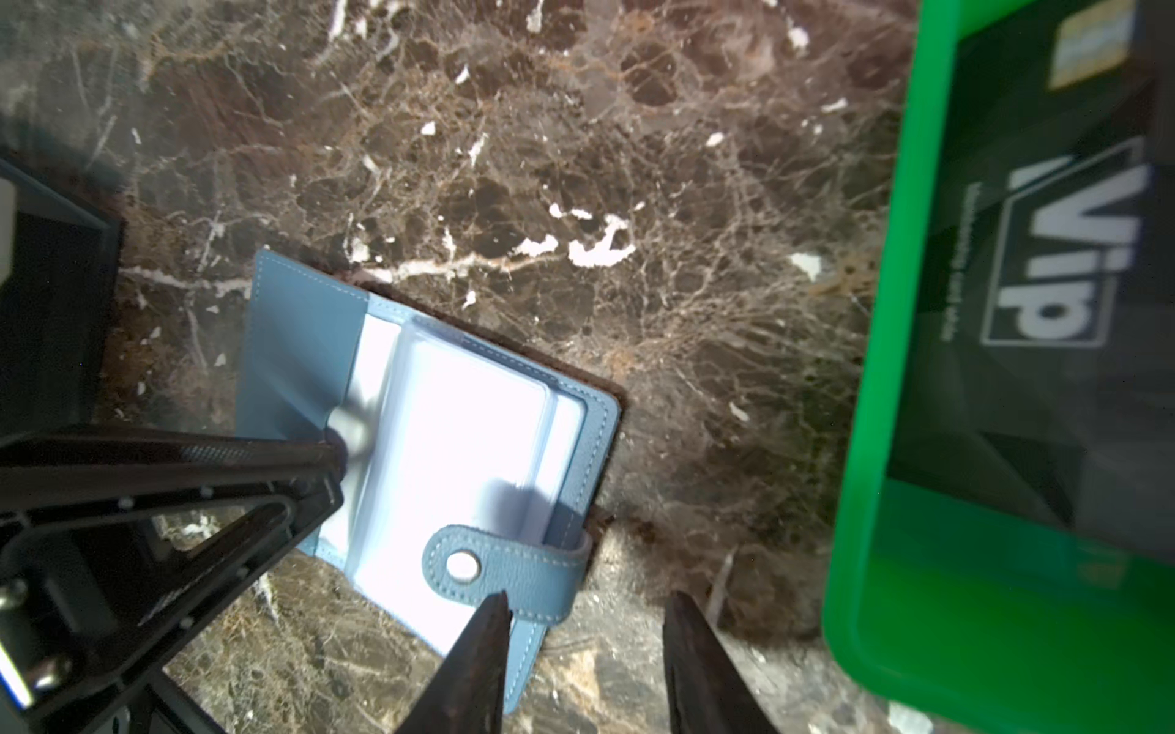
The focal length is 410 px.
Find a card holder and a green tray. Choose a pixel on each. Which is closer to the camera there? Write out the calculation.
Card holder: at (475, 437), depth ≈ 13.6 cm
Green tray: at (993, 620), depth ≈ 8.2 cm
Depths: 8.2 < 13.6
Closer: green tray
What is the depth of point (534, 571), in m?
0.12
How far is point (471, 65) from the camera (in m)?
0.14
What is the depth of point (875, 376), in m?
0.07
